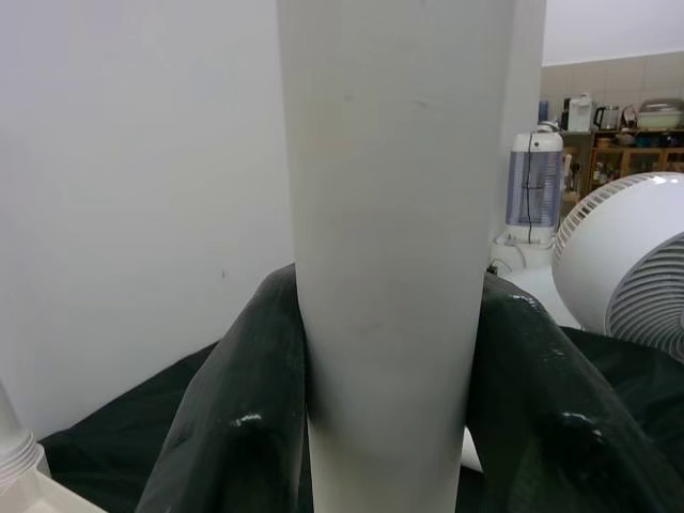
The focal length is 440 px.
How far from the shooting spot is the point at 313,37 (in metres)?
0.057

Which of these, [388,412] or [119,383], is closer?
[388,412]

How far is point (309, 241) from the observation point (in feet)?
0.215

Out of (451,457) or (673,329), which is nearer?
(451,457)

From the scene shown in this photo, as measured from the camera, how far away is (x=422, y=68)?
0.055 m

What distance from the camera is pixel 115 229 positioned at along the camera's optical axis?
1.608 feet

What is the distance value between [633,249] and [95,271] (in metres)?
0.665

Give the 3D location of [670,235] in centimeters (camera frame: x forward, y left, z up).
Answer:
(53.2, -41.6, 1.8)

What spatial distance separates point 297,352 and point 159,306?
1.735ft

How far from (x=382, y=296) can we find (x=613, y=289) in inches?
24.96

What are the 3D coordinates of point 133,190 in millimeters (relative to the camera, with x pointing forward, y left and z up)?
(501, 244, 70)

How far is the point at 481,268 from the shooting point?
0.066 m

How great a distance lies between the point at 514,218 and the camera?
4.221 feet

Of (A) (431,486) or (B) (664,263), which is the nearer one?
(A) (431,486)

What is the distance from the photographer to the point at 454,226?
6.1cm

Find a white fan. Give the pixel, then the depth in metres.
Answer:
(630, 278), 0.561 metres

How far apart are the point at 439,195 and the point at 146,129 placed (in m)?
0.529

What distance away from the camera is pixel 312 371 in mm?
74
